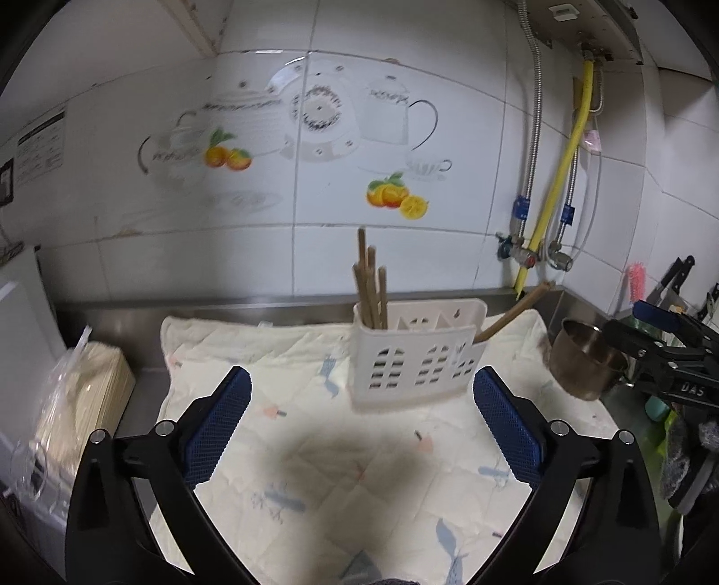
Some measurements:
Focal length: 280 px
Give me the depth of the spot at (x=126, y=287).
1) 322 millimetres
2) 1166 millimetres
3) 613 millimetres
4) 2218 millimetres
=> 1
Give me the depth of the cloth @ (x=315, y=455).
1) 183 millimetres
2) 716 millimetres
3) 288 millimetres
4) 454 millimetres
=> 3
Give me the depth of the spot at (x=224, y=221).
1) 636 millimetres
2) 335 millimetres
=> 2
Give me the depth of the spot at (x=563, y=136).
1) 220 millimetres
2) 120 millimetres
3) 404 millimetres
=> 3
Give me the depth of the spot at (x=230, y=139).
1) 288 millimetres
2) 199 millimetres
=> 1
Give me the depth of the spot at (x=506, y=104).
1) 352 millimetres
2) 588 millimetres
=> 1
